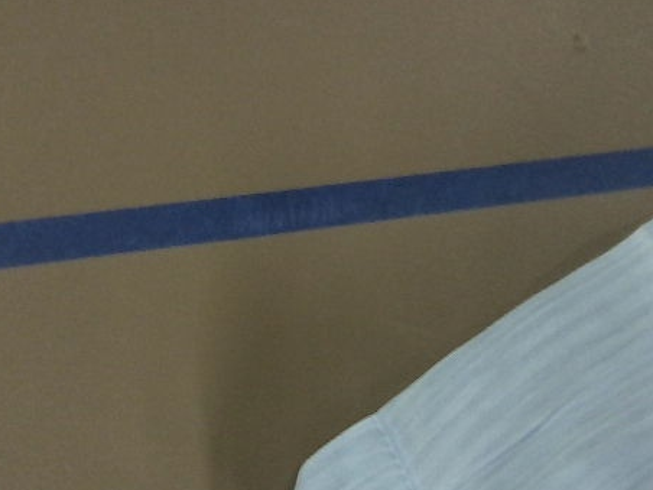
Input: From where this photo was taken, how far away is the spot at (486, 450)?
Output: about 16.1 cm
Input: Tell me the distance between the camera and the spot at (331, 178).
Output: about 16.0 cm
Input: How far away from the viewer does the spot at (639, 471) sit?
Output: about 16.7 cm
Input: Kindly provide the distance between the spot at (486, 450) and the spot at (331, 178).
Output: about 7.4 cm
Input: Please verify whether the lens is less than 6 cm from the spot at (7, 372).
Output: no
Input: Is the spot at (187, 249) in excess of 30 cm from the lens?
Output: no
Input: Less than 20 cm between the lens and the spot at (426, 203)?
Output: yes
